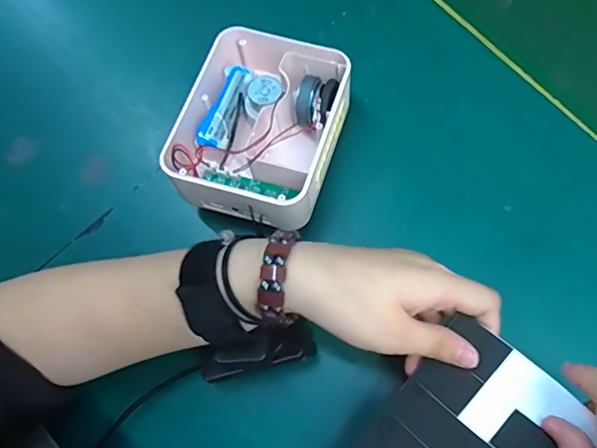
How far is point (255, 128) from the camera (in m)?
0.312
